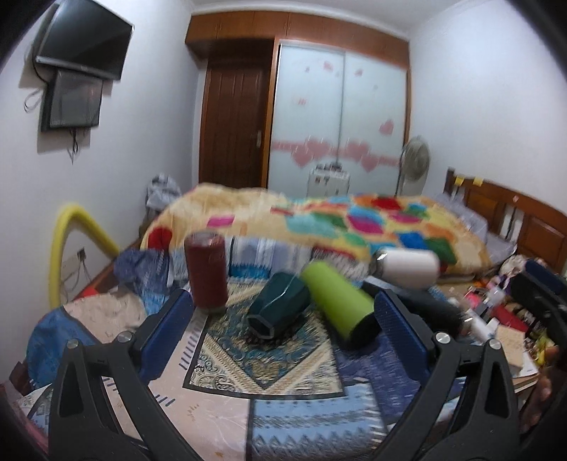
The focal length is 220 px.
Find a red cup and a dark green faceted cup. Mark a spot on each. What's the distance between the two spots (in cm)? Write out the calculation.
Red cup: at (206, 271), depth: about 28.0 cm
Dark green faceted cup: at (278, 307), depth: about 26.9 cm
Offset in the image plane: about 10.8 cm
Depth offset = 28.0 - 26.9 = 1.1 cm
Total distance = sqrt(offset in the image plane^2 + depth offset^2) = sqrt(10.8^2 + 1.1^2) = 10.9 cm
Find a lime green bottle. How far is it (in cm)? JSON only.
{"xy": [342, 305], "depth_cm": 28.0}
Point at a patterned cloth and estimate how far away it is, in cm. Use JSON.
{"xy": [269, 376], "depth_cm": 21.5}
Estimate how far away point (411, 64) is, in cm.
165.5
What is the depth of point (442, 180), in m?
1.52
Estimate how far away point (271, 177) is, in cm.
218.5
